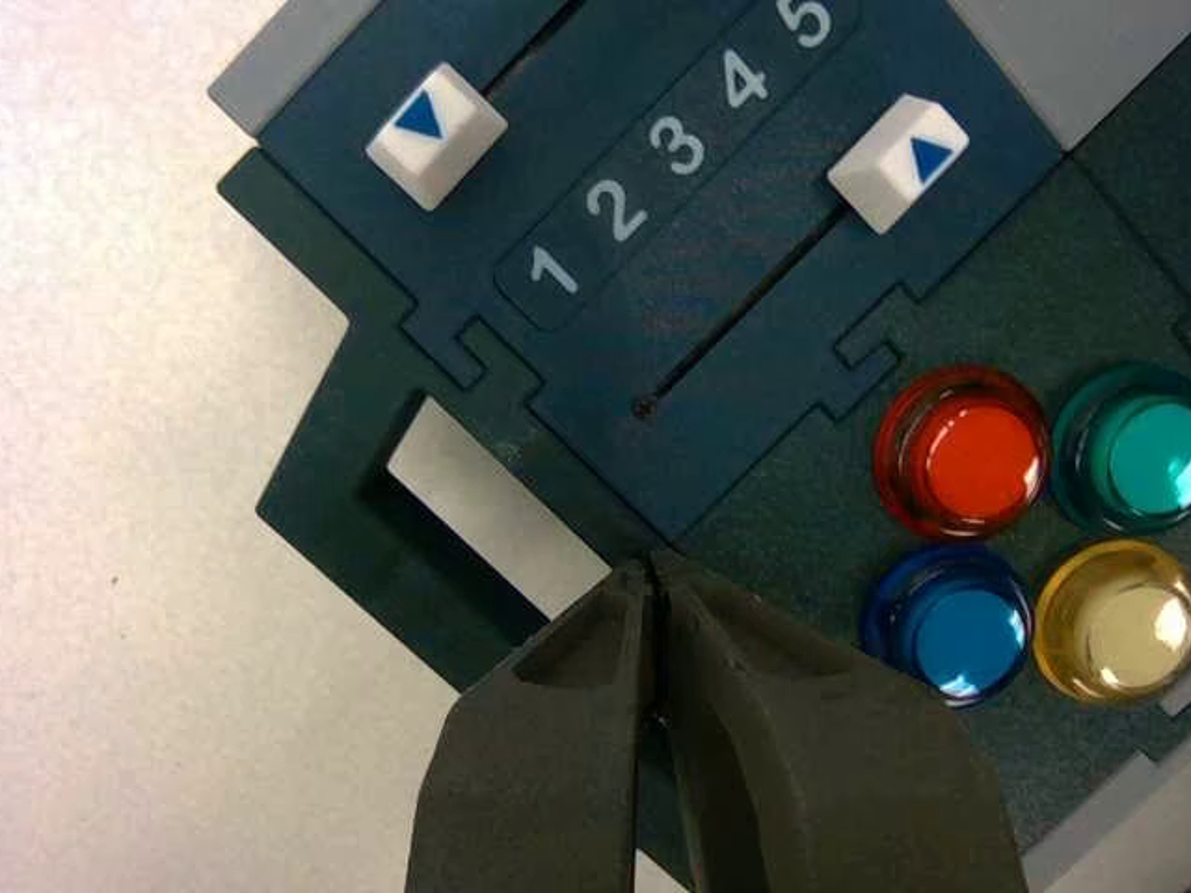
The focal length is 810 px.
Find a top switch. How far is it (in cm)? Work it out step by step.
Location: (441, 131)
Opposite edges: (395, 181), (477, 92)
Apparent size = √((477 − 395)² + (181 − 92)²) = 121 px
Physical size ≈ 1.9 cm
Depth = focal length × physical size / apparent size = 810 × 1.9 / 121 = 12.7 cm
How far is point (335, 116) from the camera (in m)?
0.135
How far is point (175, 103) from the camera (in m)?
0.218
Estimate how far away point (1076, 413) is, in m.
0.151
